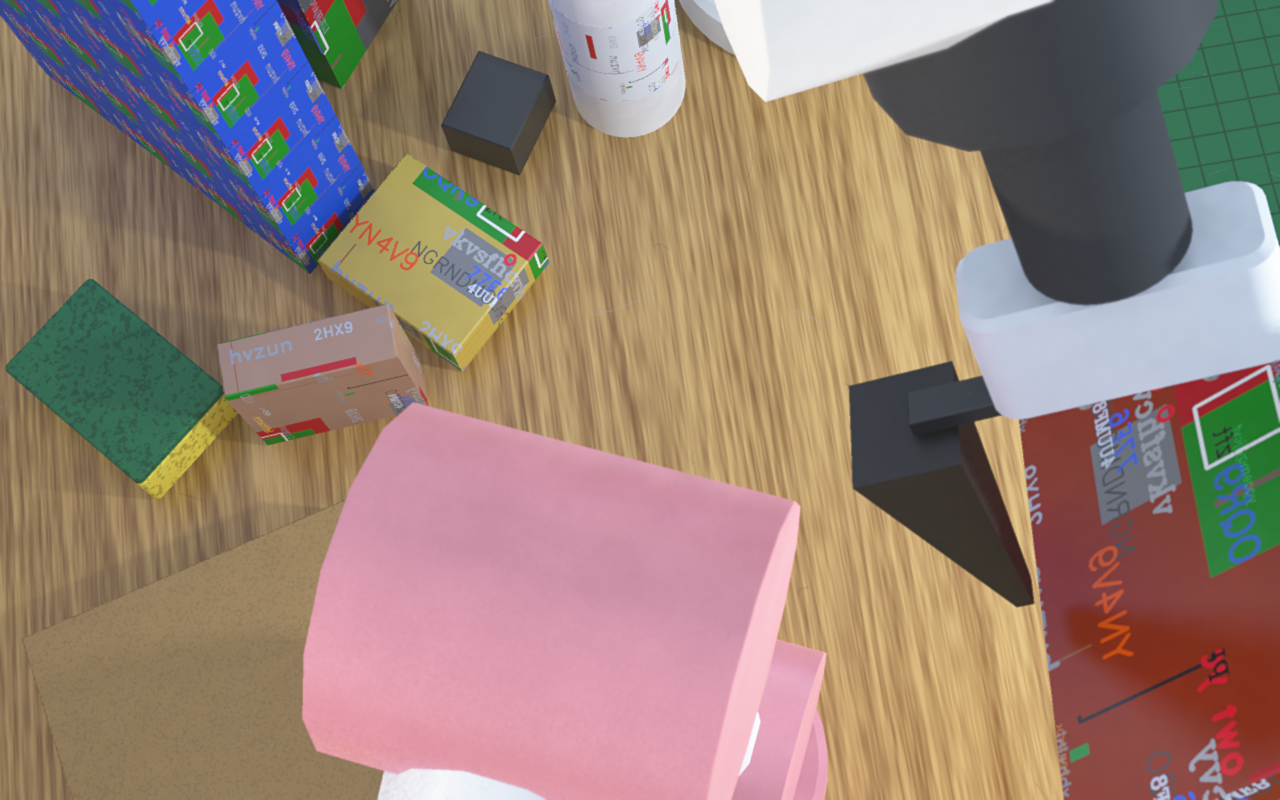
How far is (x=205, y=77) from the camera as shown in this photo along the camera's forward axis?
823 millimetres

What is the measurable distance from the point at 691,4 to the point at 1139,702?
0.54 meters

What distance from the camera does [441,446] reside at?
1.560ft

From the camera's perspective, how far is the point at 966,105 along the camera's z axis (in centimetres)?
43.1

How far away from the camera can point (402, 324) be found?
981mm

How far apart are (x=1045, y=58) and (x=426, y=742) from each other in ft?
0.70

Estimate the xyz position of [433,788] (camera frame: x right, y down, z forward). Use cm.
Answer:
(-5.0, 9.5, 47.5)

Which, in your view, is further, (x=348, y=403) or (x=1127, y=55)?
(x=348, y=403)

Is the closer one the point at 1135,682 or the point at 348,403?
the point at 1135,682

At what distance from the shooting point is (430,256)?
97.9 cm

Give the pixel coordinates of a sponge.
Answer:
(123, 388)

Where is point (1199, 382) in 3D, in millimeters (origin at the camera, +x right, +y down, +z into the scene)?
(180, -6, 624)

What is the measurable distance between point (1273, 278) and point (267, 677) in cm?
55.8

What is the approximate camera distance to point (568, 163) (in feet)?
3.34

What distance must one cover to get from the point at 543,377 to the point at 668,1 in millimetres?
196

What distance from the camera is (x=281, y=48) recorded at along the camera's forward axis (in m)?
0.86

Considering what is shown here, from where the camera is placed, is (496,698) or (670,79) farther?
(670,79)

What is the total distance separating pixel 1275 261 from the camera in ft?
1.62
